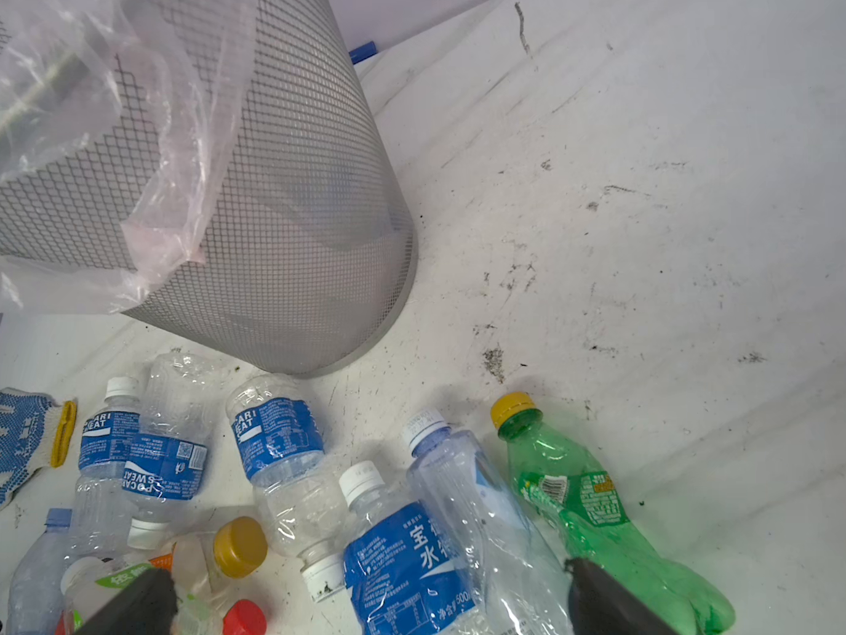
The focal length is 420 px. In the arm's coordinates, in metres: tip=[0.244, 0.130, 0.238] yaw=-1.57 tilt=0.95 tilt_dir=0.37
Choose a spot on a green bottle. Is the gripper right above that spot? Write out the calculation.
Green bottle: at (558, 477)
Where the gripper would land: (496, 551)
Error right in the picture ≈ 0.040 m
Error up in the picture ≈ 0.038 m
Picture right, in the arm's axes = (cos(yaw), sin(yaw)) = (cos(-1.57), sin(-1.57)) = (0.001, -1.000)
Picture up, in the arm's axes = (-sin(yaw), cos(yaw)) = (1.000, 0.001)
Move = error right × picture right + error up × picture up = 0.040 × (0.001, -1.000) + 0.038 × (1.000, 0.001) = (0.038, -0.040) m
New position = tip + move = (0.244, 0.130) + (0.038, -0.040) = (0.282, 0.090) m
Length of the move = √(0.038² + (-0.040)²) = 0.055 m
Lined up (within 0.02 m)? 0.055 ≥ 0.02, so no
